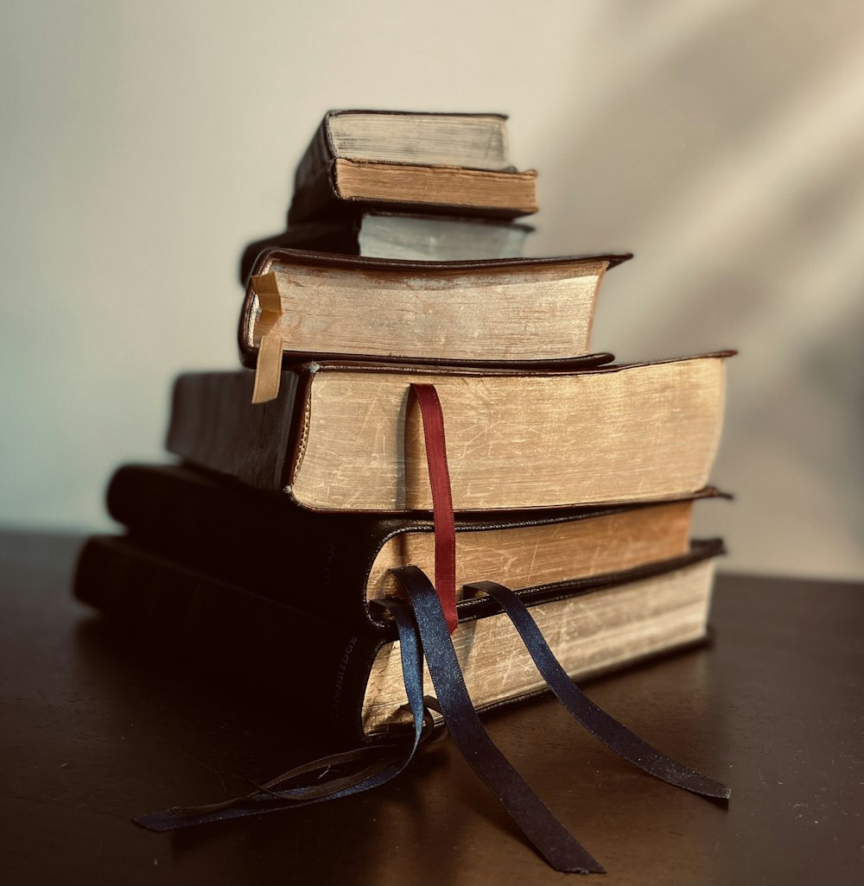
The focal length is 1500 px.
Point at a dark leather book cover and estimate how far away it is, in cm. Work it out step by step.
Position in the image: (268, 629)
Opposite edges: (77, 594), (702, 639)
Span in pixels = √((702 − 77)² + (639 − 594)²) = 627 px
True span ≈ 24.2 cm
Distance from the camera = focal length × true span ÷ span in pixels = 1500 × 24.2 ÷ 627 = 57.9 cm
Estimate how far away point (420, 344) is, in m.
0.55
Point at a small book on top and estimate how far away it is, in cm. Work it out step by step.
Position in the image: (410, 166)
Opposite edges: (299, 166), (534, 173)
Span in pixels = √((534 − 299)² + (173 − 166)²) = 235 px
True span ≈ 9.3 cm
Distance from the camera = focal length × true span ÷ span in pixels = 1500 × 9.3 ÷ 235 = 59.4 cm
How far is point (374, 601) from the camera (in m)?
0.52
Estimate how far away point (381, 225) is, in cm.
58.9
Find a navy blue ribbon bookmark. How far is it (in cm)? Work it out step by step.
Position in the image: (479, 737)
Opposite edges: (393, 572), (563, 870)
Span in pixels = √((563 − 393)² + (870 − 572)²) = 343 px
True span ≈ 11.2 cm
Distance from the camera = focal length × true span ÷ span in pixels = 1500 × 11.2 ÷ 343 = 49.0 cm
